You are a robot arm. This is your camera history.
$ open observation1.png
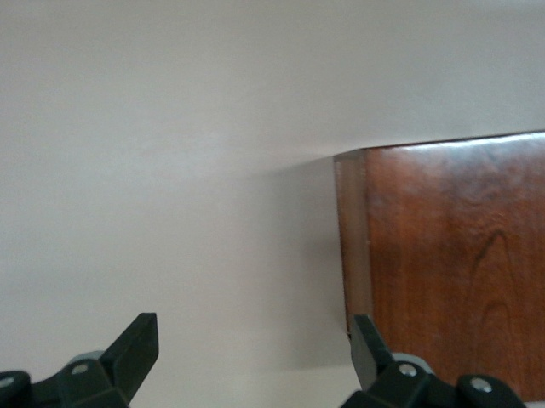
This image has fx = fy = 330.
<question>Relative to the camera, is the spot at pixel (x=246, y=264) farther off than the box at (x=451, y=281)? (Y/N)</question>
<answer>Y.</answer>
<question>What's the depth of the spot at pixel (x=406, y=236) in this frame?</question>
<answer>40.0 cm.</answer>
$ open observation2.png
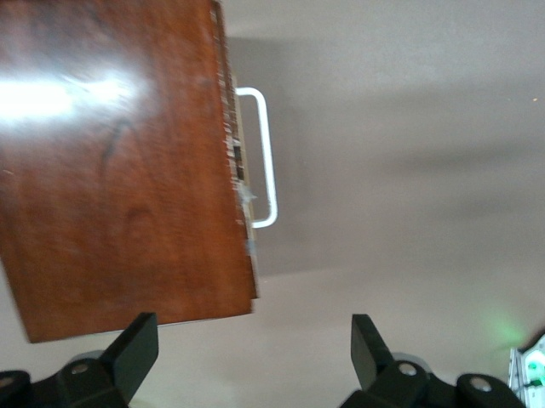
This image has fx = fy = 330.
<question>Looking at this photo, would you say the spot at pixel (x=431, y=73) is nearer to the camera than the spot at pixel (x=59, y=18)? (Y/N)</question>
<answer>N.</answer>
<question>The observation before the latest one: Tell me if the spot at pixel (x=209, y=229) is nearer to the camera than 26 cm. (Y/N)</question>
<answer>N.</answer>
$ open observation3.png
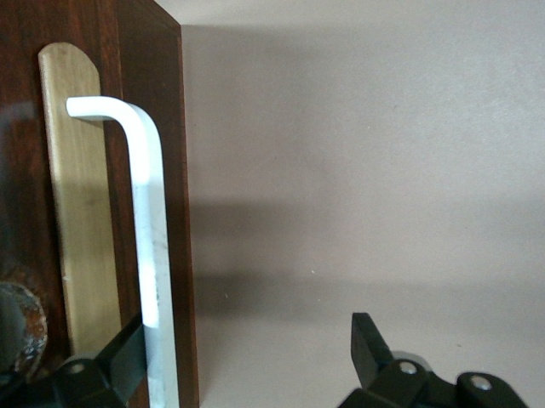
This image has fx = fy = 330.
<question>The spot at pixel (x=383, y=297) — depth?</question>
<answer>26.8 cm.</answer>
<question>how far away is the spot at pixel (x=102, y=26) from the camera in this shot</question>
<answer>16.3 cm.</answer>
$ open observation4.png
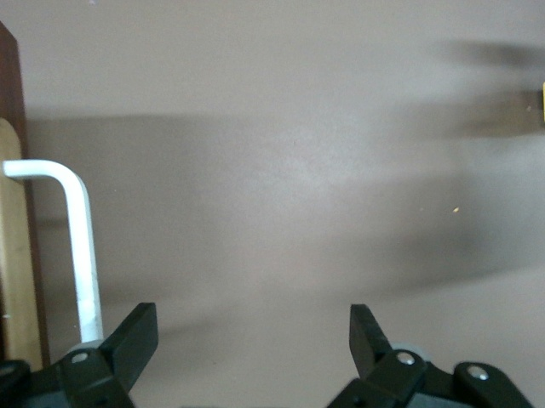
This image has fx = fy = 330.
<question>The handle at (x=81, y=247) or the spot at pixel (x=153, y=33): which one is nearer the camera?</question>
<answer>The handle at (x=81, y=247).</answer>
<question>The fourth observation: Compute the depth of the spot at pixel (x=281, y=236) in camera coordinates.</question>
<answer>33.4 cm.</answer>
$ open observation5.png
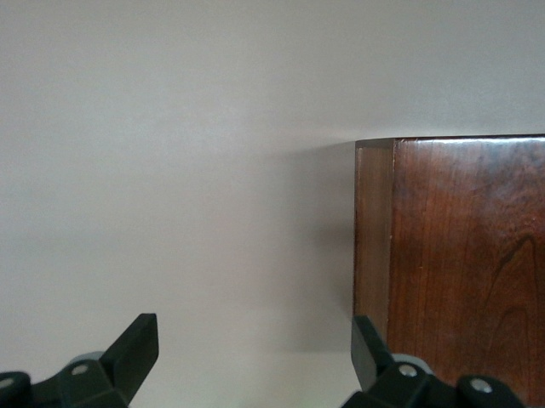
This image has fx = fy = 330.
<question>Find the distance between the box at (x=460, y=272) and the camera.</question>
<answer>39.1 cm.</answer>
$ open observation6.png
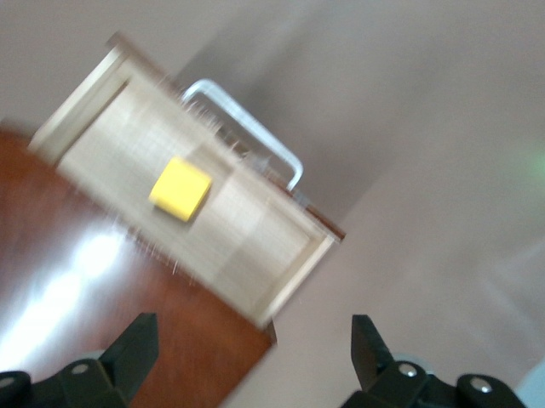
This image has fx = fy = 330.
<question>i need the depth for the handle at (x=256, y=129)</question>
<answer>53.6 cm.</answer>
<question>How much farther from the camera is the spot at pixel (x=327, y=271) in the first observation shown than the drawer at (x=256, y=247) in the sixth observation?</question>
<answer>18.8 cm.</answer>
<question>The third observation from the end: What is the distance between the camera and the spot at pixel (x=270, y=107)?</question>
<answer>34.1 cm.</answer>
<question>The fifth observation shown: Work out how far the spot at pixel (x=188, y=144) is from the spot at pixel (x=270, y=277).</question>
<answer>28.7 cm.</answer>
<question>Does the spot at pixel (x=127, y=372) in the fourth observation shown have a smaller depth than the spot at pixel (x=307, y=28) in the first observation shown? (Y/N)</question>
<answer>Y.</answer>
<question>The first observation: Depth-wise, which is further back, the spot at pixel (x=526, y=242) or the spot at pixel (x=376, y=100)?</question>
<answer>The spot at pixel (x=376, y=100).</answer>
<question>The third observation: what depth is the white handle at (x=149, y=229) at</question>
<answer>12.8 cm.</answer>
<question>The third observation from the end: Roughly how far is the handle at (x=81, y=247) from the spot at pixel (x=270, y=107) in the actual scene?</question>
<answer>24.1 cm.</answer>
